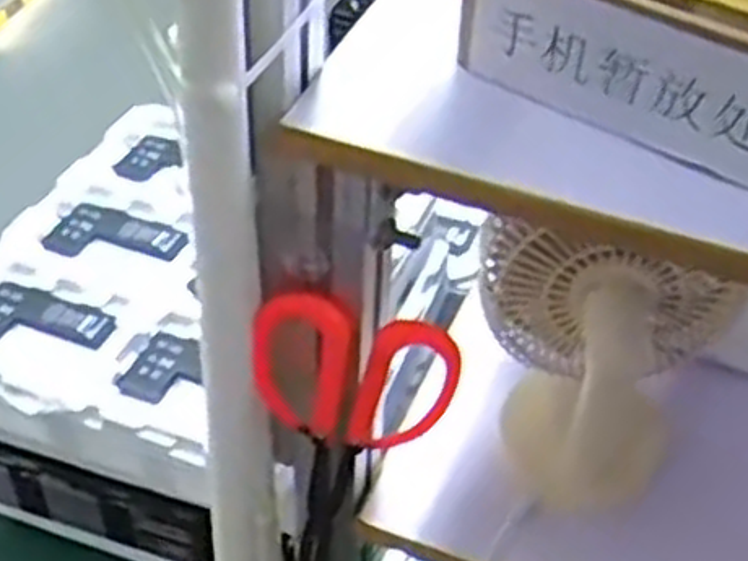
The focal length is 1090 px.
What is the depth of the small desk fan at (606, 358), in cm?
63.0
